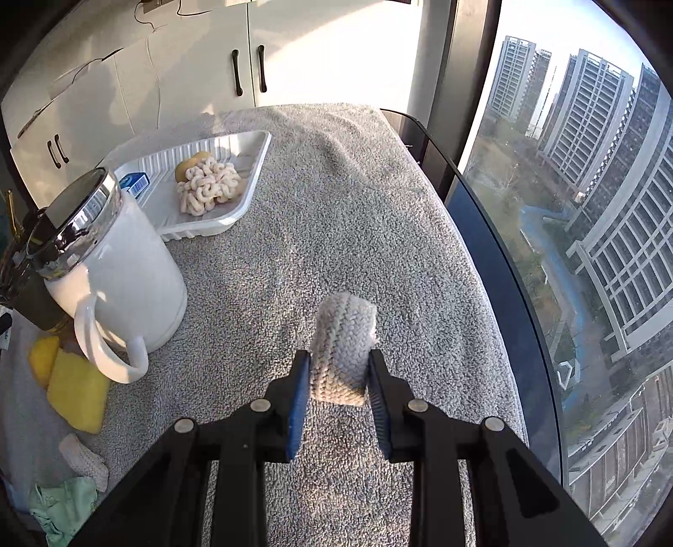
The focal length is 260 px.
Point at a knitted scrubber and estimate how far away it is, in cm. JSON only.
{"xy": [344, 337], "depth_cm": 11.2}
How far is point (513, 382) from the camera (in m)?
0.153
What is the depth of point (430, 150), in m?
0.352
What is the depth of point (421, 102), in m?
0.513
